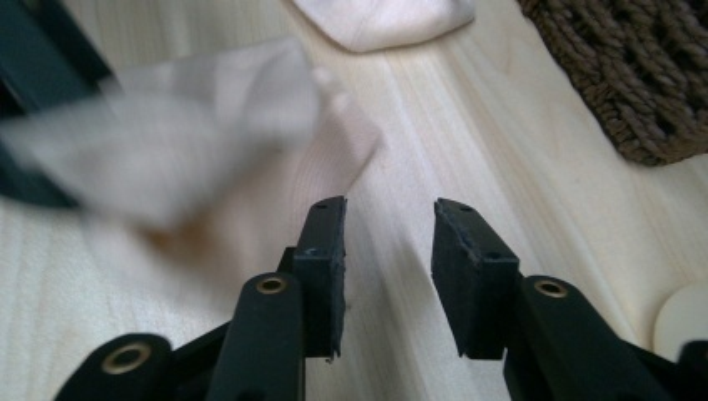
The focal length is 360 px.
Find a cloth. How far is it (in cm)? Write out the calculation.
Pixel: (369, 25)
Edge pixels: (318, 25), (460, 25)
Apparent span = 460 - 318 = 142 px
Actual span ≈ 6.0 cm
Depth = focal length * actual span / apparent span = 360 * 6.0 / 142 = 15.2 cm
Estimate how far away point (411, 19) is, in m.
0.143
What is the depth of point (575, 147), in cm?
14.0
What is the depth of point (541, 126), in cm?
14.2
